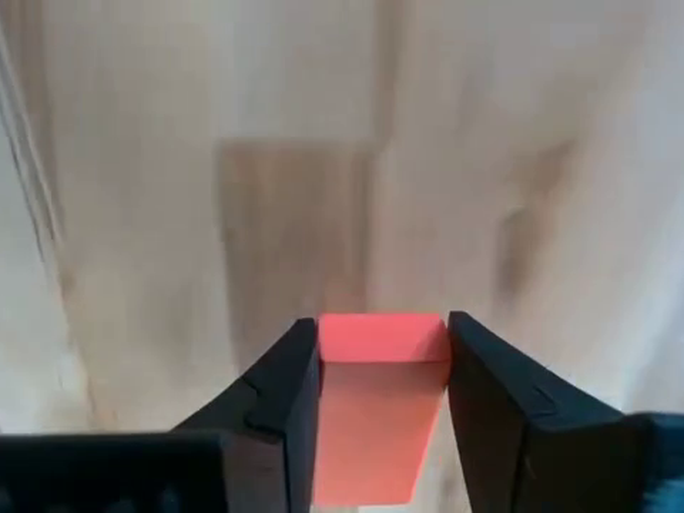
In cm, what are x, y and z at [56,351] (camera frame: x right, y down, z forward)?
(-9.2, 3.1, 14.6)

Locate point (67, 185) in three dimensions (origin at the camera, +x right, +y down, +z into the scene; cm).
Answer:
(-7.1, -1.8, 11.7)

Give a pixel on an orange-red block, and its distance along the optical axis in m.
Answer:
[378,374], 0.092 m

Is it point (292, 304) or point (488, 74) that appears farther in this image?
point (292, 304)

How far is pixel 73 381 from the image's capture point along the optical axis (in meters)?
0.15

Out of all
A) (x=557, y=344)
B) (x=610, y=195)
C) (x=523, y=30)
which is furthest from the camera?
(x=557, y=344)

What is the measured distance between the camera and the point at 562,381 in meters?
0.07

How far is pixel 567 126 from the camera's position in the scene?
0.11 meters

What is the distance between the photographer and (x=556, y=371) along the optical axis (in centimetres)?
15.3

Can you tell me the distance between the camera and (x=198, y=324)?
0.14m

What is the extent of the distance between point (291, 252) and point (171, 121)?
1.78 inches

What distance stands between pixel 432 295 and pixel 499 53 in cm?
6.7

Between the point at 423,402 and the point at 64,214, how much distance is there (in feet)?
0.34

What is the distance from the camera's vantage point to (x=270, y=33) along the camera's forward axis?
0.10 meters

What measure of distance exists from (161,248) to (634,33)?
0.412 ft

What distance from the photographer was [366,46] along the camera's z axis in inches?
3.99

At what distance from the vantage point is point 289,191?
119 millimetres

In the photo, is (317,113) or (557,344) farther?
(557,344)
